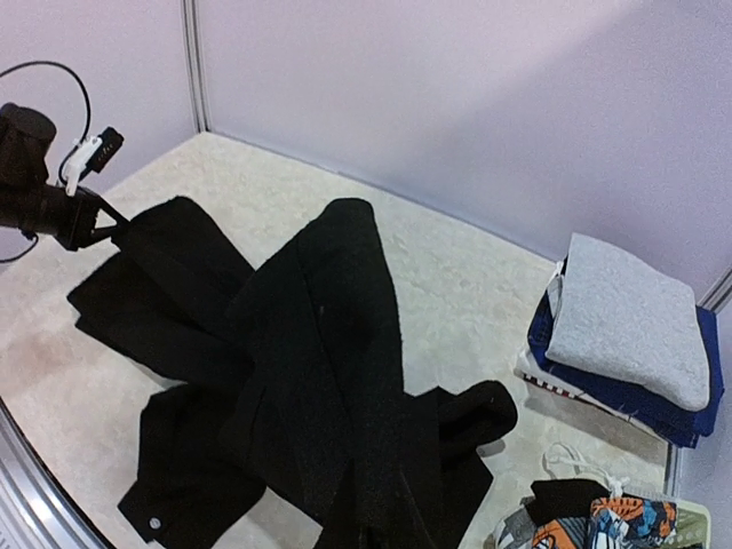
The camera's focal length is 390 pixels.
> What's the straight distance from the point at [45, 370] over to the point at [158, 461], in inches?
Approximately 10 inches
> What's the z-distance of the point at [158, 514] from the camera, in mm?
Approximately 314 millimetres
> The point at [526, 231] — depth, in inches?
Approximately 26 inches
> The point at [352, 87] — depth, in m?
Approximately 0.65 metres
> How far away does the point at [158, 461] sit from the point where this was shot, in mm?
Approximately 340 millimetres
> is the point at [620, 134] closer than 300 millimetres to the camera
No
